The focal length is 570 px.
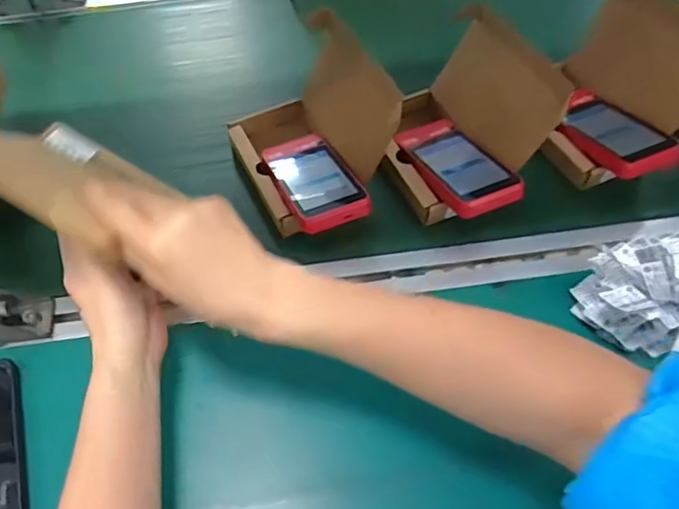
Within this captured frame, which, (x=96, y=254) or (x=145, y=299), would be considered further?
(x=145, y=299)

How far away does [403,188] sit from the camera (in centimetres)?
53.0

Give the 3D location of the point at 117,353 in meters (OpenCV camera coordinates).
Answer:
(-0.143, 0.064, 0.357)

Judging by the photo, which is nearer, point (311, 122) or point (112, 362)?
point (112, 362)

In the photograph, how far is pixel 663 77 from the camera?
0.562 m

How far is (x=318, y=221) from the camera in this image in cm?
48.0

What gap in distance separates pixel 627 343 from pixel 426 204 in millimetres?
189

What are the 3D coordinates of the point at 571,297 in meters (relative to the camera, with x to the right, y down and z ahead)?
(0.188, 0.034, 0.493)

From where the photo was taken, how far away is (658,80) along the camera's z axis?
0.568 metres

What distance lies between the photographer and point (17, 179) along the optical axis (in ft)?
1.118

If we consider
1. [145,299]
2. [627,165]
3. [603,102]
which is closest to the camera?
[145,299]

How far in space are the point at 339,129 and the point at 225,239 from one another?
23.2 cm

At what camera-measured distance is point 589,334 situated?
1.591 feet

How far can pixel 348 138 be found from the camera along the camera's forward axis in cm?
52.0

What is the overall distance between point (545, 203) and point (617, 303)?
0.448 ft

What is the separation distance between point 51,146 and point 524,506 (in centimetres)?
42.3

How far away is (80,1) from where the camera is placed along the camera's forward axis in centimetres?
70.0

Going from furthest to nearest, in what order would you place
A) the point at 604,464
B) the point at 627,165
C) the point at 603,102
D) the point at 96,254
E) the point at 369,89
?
the point at 603,102
the point at 627,165
the point at 369,89
the point at 96,254
the point at 604,464

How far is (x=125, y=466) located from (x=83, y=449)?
0.028 metres

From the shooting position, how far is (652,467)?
0.267 m

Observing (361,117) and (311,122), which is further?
(311,122)

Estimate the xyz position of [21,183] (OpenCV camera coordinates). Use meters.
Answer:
(-0.199, -0.044, 0.338)

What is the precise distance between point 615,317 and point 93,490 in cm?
39.4
